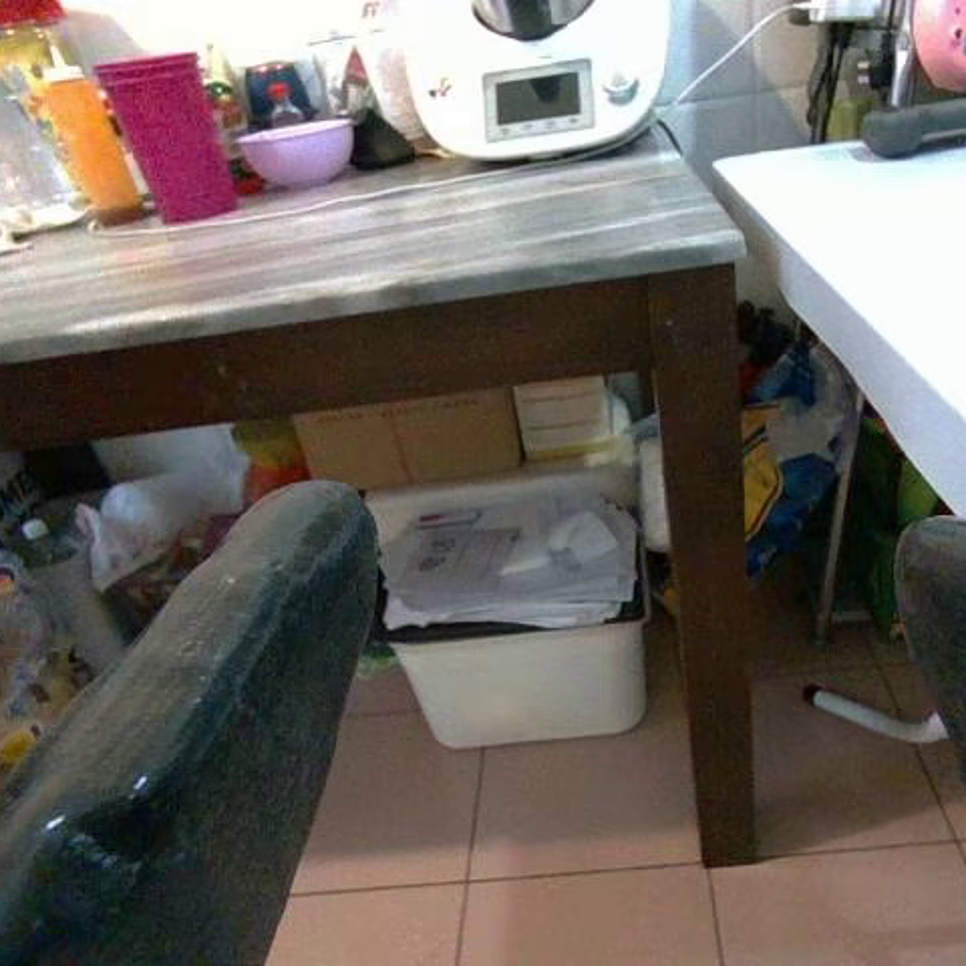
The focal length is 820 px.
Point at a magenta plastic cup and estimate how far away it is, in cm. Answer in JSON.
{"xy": [155, 91], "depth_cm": 80.8}
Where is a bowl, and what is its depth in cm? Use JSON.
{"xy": [298, 155], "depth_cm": 93.3}
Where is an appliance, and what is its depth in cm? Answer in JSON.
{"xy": [514, 79], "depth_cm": 84.4}
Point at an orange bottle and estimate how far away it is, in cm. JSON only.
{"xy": [71, 99], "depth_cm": 85.3}
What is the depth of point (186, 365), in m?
0.571
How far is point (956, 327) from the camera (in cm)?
35.3
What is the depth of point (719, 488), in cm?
63.6
